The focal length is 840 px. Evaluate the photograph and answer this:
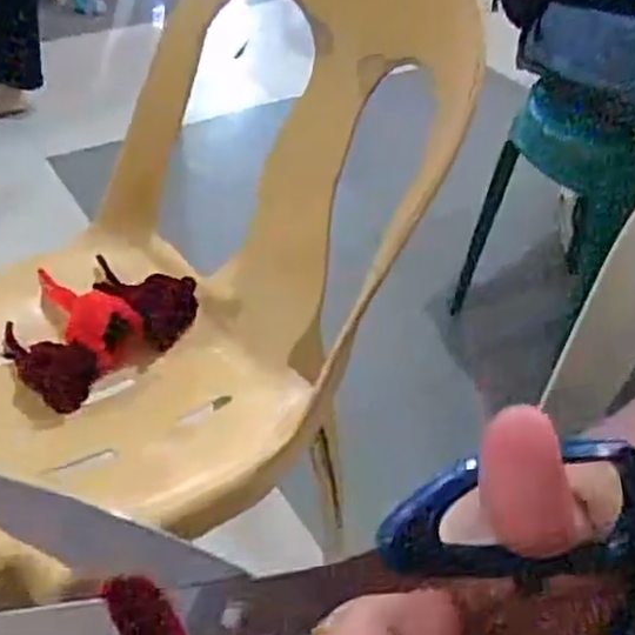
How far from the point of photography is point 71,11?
7.561 feet

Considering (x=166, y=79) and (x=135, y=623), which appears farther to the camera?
(x=166, y=79)

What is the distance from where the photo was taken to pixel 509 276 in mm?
1374

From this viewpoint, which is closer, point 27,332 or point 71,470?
point 71,470

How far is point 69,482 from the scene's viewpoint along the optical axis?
0.69m

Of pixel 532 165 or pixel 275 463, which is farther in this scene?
pixel 532 165

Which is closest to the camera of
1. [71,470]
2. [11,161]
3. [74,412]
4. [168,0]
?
[71,470]

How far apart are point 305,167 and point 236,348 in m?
0.20

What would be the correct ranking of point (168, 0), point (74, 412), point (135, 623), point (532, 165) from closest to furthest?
point (135, 623)
point (74, 412)
point (532, 165)
point (168, 0)

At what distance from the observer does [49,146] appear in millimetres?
1846

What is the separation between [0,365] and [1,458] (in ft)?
0.38

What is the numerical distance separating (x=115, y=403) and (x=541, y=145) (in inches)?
28.67

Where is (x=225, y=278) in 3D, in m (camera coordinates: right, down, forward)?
(-0.099, -0.043, 0.895)

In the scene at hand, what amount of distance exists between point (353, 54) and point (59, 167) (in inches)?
46.33

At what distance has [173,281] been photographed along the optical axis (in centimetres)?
83.1

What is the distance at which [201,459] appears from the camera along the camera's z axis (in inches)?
28.88

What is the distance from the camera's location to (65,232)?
1900 millimetres

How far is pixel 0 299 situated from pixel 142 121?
0.23 meters

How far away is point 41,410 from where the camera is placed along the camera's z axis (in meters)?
0.76

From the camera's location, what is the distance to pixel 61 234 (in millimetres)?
1887

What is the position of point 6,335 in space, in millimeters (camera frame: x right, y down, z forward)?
(-298, 17, 802)

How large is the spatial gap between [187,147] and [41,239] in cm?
38.4

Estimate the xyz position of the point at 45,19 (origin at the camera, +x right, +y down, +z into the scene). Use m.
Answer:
(-0.755, -0.826, 2.277)
